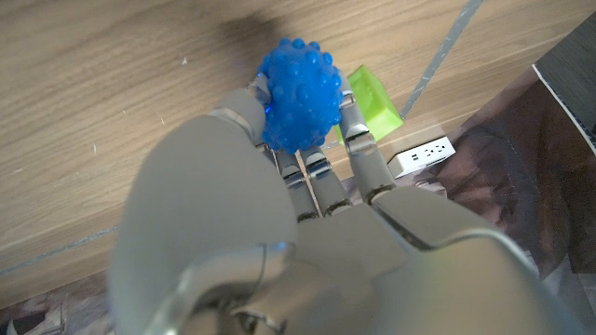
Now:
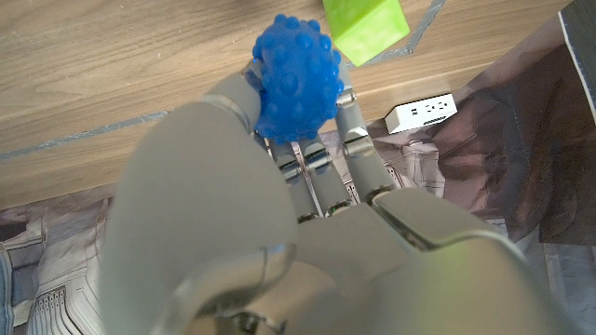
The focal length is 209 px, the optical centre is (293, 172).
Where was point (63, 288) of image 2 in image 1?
out of view
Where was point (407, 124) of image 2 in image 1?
[410, 168]
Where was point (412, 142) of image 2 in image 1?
[418, 184]
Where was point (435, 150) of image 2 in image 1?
[442, 189]
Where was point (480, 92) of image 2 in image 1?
[473, 129]
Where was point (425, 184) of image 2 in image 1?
hidden
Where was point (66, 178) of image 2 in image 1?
[90, 263]
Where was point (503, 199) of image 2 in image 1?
[522, 230]
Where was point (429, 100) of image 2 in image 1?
[427, 144]
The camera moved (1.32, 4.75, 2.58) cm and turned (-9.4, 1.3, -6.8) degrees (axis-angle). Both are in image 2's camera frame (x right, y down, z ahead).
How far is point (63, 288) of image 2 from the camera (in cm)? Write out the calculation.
In image 1: out of view, so can't triangulate
Depth ≈ 51.1 cm
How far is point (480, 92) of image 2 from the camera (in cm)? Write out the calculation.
In image 1: (473, 129)
Lens distortion: small, but non-square pixels can throw off triangulation
Depth ≈ 53.1 cm
